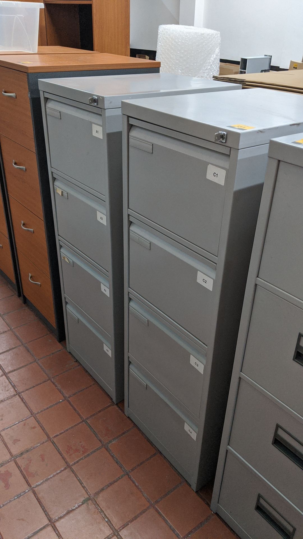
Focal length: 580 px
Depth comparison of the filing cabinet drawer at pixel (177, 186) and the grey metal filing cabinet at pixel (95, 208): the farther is the grey metal filing cabinet.
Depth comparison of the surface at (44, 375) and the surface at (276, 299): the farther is the surface at (44, 375).
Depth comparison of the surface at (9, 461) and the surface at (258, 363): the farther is the surface at (9, 461).
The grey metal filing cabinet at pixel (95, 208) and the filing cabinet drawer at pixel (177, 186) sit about 0.5 m from each other.
